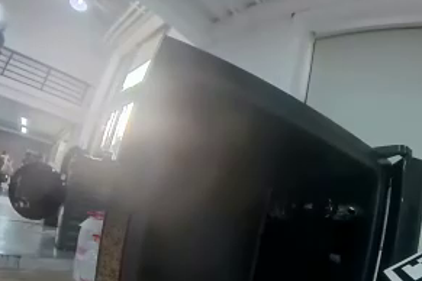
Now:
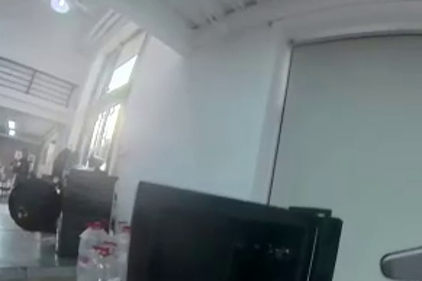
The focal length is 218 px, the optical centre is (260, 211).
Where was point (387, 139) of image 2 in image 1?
[419, 130]
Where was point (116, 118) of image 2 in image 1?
[129, 115]
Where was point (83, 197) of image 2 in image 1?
[88, 187]
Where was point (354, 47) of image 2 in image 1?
[378, 40]
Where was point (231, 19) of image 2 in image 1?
[252, 12]
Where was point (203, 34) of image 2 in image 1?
[224, 26]
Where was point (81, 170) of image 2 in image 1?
[89, 158]
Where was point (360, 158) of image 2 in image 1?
hidden
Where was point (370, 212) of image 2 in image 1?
hidden
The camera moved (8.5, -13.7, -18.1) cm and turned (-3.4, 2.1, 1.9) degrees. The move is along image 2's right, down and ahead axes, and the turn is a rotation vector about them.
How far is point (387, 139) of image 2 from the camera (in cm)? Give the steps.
Same point in image 1: (419, 130)
Lens distortion: too large to triangulate
Depth ≈ 144.5 cm
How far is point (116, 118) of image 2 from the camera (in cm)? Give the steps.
Same point in image 1: (129, 115)
Lens distortion: too large to triangulate
Depth ≈ 339.4 cm
